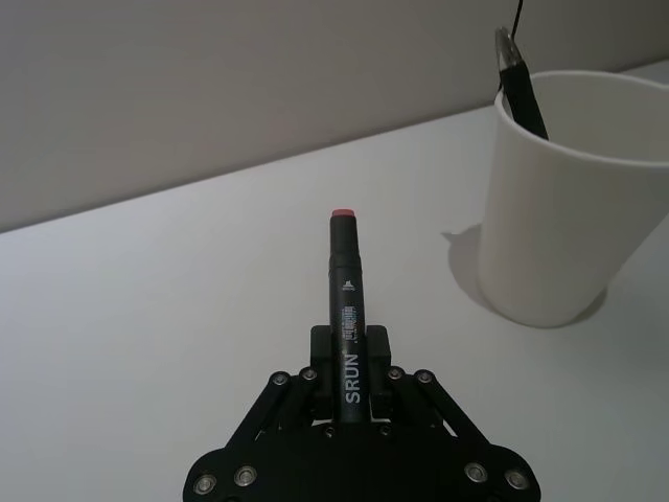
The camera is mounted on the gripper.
Q1. Determine whether the point at (35, 147) is positioned farther from the camera than the white paper cup @ (564, 209). Reply YES or NO.
A1. YES.

Q2. Determine whether the point at (179, 139) is positioned farther from the camera than the point at (595, 460). Reply YES or NO.
A2. YES.

Q3. Determine whether the point at (475, 123) is positioned farther from the camera than the pen @ (345, 294). Reply YES or NO.
A3. YES.

